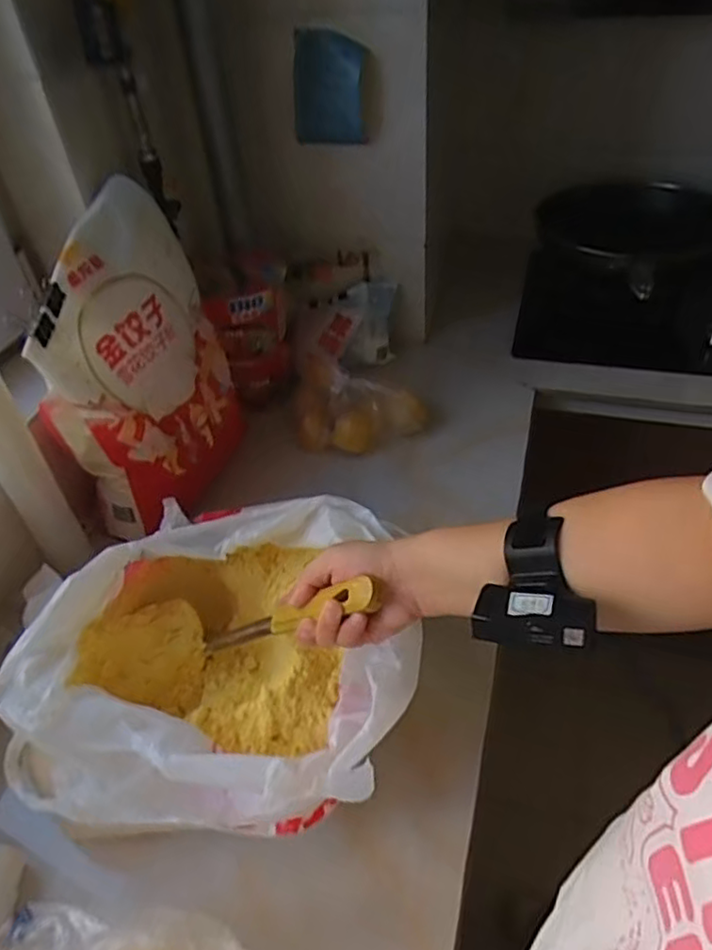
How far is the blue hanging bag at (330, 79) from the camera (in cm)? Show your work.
Endpoints: (330, 29), (328, 145)
Physical size ≈ 16.4 cm
Size in pixels = √((330 − 328)² + (145 − 29)²) = 116 px
Focal length ≈ 640 px
Depth = focal length × physical size ÷ size in pixels = 640 × 16.4 ÷ 116 = 90.5 cm
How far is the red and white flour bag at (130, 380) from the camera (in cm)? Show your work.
Endpoints: (75, 222), (188, 511)
Physical size ≈ 38.2 cm
Size in pixels = √((188 − 75)² + (511 − 222)²) = 310 px
Depth = focal length × physical size ÷ size in pixels = 640 × 38.2 ÷ 310 = 78.9 cm
